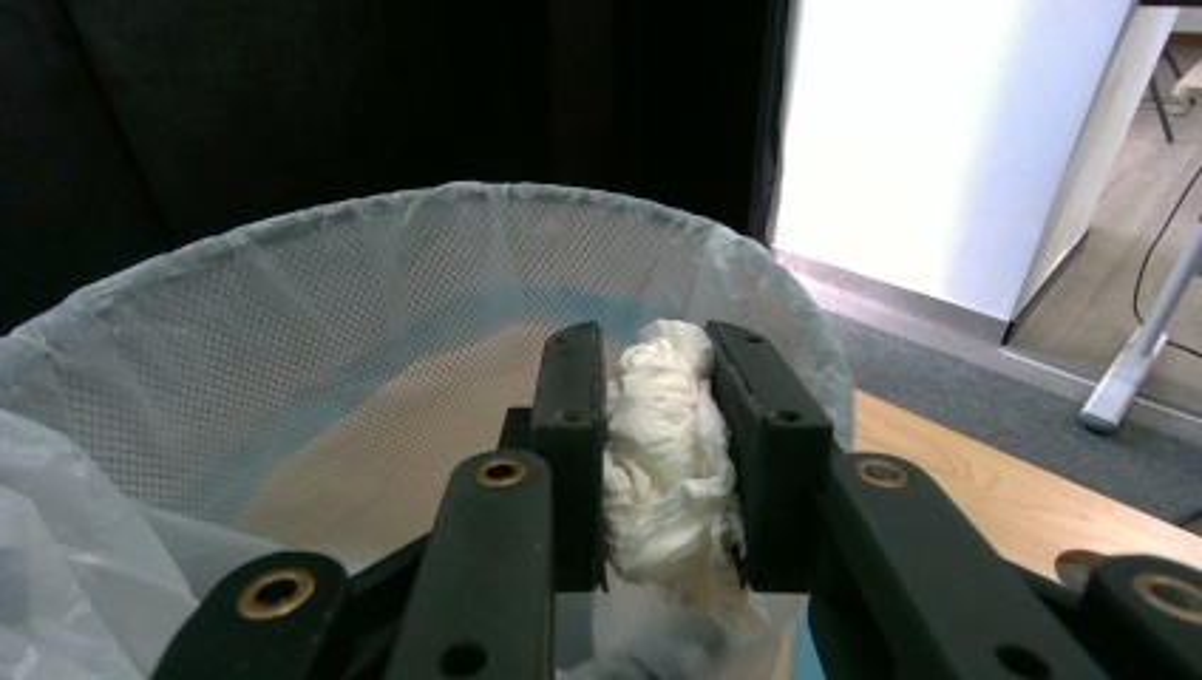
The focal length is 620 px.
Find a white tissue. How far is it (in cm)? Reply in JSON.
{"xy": [673, 534], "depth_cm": 8.1}
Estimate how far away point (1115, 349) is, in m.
1.587
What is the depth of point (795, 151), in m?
1.786
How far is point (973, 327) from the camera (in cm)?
166.8
